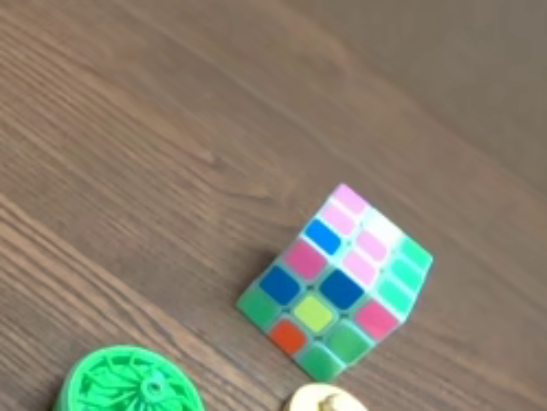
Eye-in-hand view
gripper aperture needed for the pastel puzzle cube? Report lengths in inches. Approx. 2.9 inches
